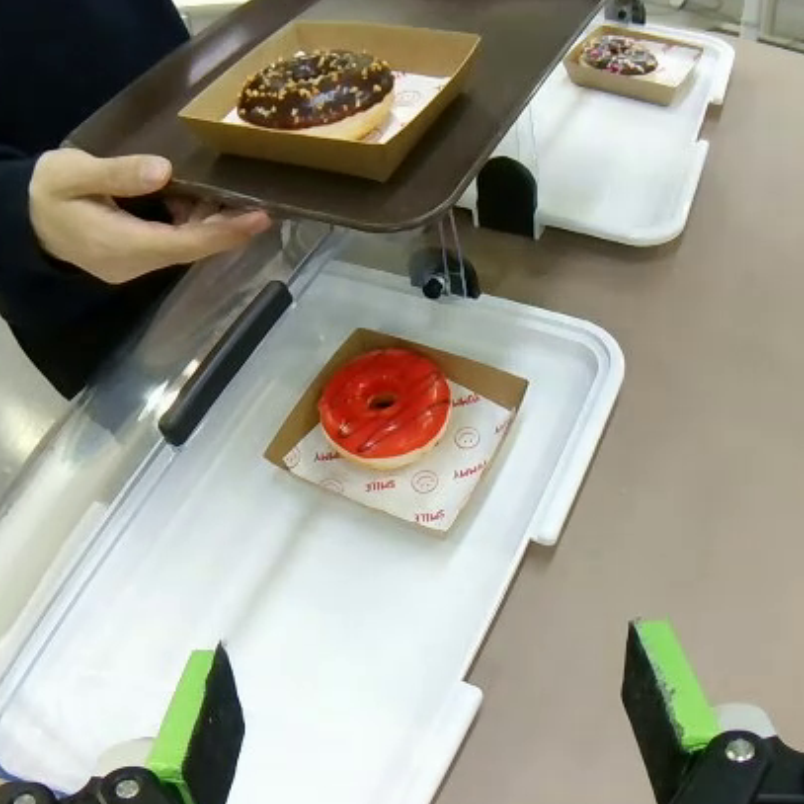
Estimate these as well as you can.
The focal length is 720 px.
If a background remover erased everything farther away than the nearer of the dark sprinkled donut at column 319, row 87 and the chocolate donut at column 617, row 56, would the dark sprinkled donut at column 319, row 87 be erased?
no
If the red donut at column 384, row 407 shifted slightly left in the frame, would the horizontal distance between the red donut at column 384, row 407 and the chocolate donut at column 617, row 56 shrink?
no
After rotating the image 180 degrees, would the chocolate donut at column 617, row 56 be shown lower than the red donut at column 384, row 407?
yes
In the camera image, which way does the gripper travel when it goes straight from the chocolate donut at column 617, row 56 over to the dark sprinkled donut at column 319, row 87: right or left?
left
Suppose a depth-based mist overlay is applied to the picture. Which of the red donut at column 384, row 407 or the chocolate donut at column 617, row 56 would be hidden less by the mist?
the red donut
